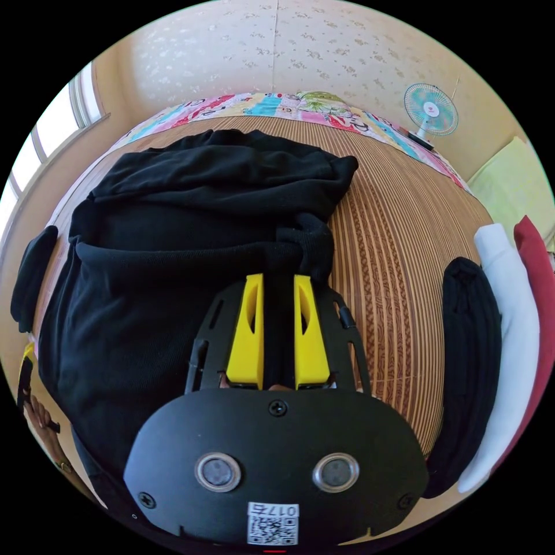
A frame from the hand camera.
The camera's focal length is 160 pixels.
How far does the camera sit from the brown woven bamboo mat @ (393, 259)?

The brown woven bamboo mat @ (393, 259) has a depth from the camera of 18.5 cm.

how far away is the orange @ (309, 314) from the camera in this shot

I'd need a view that shows the orange, and this one doesn't.

